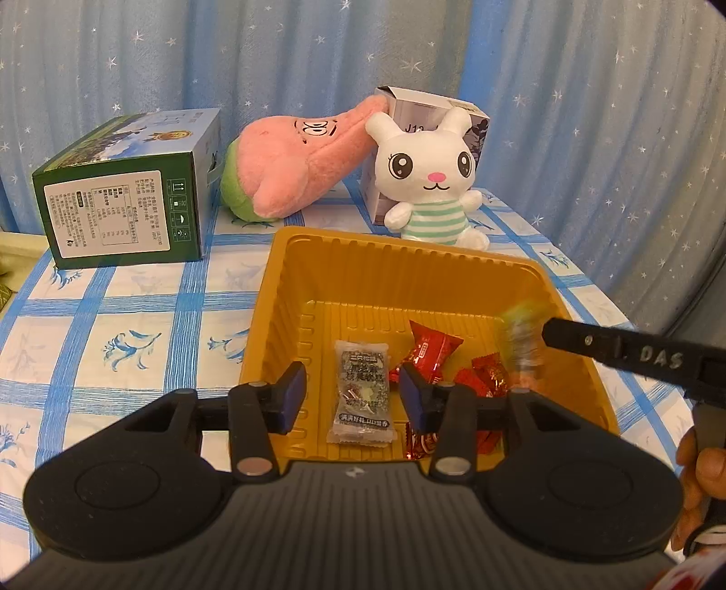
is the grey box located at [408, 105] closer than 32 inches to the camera Yes.
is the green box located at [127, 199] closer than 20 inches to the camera Yes.
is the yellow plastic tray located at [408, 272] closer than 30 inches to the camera Yes.
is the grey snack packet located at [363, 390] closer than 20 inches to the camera Yes.
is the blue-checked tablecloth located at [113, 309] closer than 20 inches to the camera Yes.
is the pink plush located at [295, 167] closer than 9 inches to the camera No.
